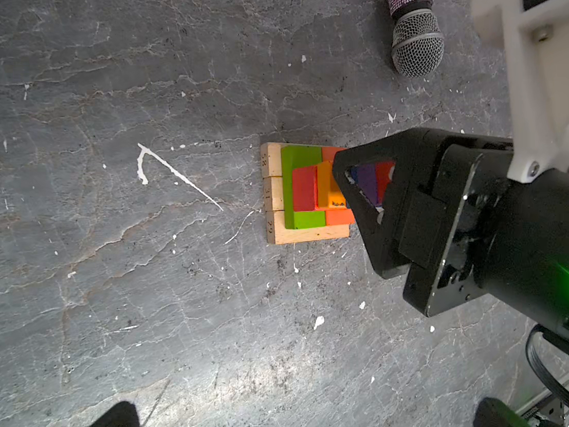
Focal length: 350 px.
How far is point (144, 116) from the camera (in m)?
0.233
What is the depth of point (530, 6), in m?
0.129
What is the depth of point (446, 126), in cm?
41.0
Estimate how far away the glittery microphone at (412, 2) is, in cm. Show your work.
Actual span ≈ 3.9 cm
Endpoints: (389, 5), (431, 1)
Span in the image = sqrt((431 - 389)^2 + (5 - 1)^2) = 42 px
Depth = focal length * actual span / span in the image = 350 * 3.9 / 42 = 32.5 cm
